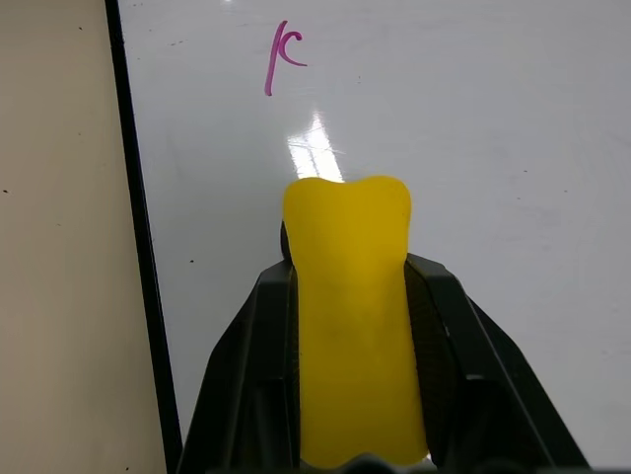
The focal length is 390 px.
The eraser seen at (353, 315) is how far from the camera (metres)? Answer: 0.086
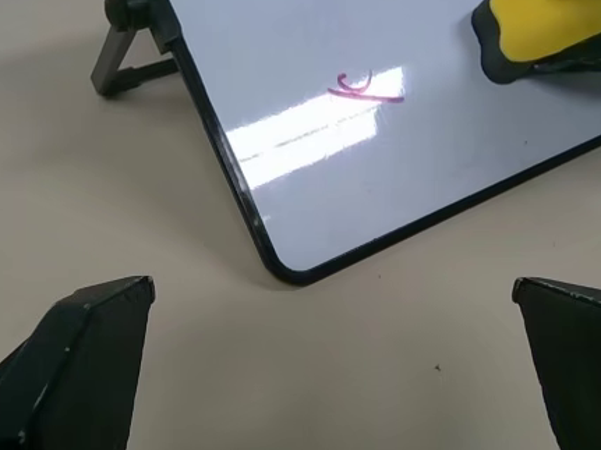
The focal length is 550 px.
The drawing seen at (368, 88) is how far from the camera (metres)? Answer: 0.215
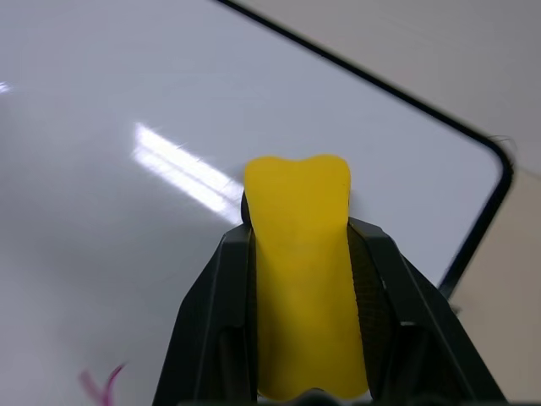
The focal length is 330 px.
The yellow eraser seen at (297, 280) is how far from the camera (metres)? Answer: 0.088
